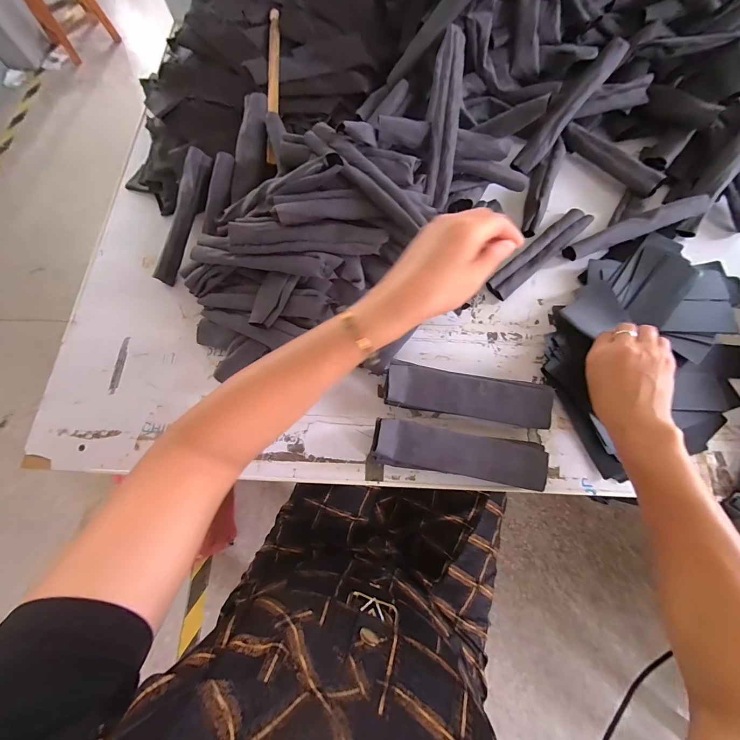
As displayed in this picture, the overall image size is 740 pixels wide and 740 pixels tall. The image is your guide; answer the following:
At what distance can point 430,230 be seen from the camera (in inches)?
10.90

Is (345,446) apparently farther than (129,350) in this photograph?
No

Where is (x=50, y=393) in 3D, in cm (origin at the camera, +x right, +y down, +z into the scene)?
(-41.3, 3.0, 43.8)

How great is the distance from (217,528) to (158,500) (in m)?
0.91

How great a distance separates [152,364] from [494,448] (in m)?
0.45

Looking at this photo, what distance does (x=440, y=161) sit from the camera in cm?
42.7

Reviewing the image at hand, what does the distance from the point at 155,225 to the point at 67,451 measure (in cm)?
34.0

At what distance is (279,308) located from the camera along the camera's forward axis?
1.328ft

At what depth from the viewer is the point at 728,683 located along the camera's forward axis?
248mm

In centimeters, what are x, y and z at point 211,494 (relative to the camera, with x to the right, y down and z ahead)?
(-12.9, 10.1, 27.5)

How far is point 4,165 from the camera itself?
1735 millimetres

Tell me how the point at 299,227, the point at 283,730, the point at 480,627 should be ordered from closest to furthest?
the point at 283,730 < the point at 299,227 < the point at 480,627

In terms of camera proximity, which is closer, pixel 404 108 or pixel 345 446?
pixel 345 446

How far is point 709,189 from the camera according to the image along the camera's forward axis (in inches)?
18.37

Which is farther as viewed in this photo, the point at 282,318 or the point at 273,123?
the point at 273,123

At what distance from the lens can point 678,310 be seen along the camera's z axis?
43.0cm

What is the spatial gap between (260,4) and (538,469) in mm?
764

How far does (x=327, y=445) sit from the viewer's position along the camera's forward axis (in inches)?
16.34

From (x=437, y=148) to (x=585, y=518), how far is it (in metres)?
1.14

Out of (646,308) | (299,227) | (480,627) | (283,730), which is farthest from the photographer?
(480,627)

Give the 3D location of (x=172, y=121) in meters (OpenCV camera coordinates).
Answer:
(-0.284, -0.357, 0.487)

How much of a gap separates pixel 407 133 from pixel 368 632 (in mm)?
533

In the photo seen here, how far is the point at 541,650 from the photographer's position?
38.74 inches
